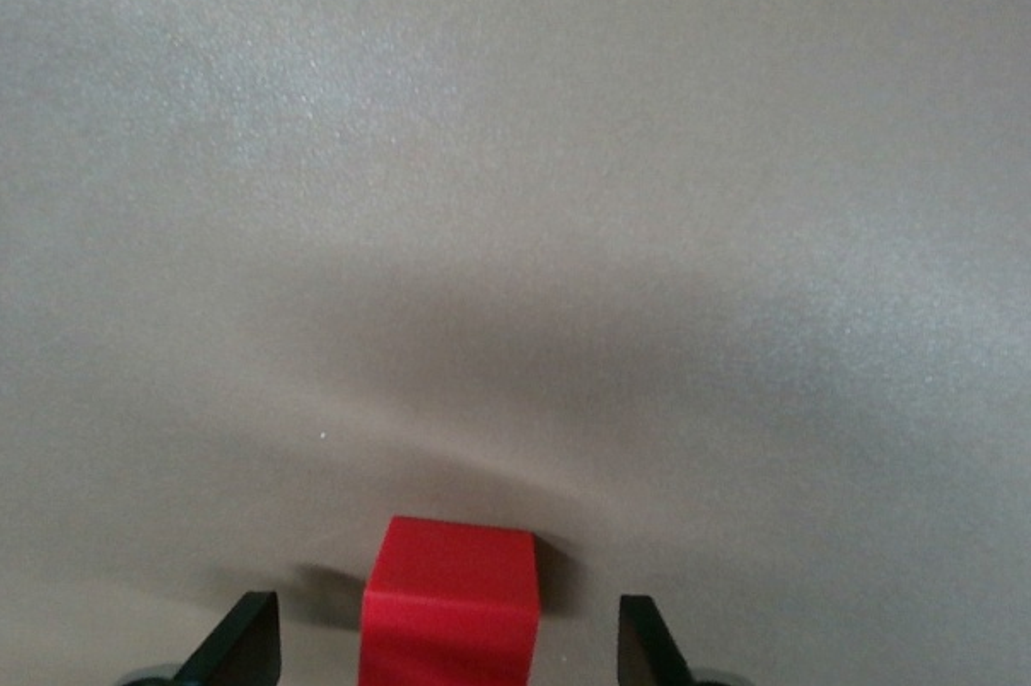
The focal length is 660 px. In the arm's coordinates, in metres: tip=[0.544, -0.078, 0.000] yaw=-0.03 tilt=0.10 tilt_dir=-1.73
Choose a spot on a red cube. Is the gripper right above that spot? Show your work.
Red cube: pixel (448, 654)
Where the gripper would land: (448, 644)
Gap right in the image ≈ 0.003 m
Gap up in the image ≈ 0.019 m
Image right, in the arm's axes = (cos(yaw), sin(yaw)) = (cos(-0.03), sin(-0.03)) = (1.000, -0.030)
Image up, in the arm's axes = (-sin(yaw), cos(yaw)) = (0.030, 1.000)
Move = gap right × image right + gap up × image up = 0.003 × (1.000, -0.030) + 0.019 × (0.030, 1.000) = (0.004, 0.019) m
Goal = tip + move = (0.544, -0.078) + (0.004, 0.019) = (0.548, -0.059) m
Distance to move = √(0.004² + 0.019²) = 0.019 m
Lined up (within 0.02 m)? 0.019 < 0.02, so yes
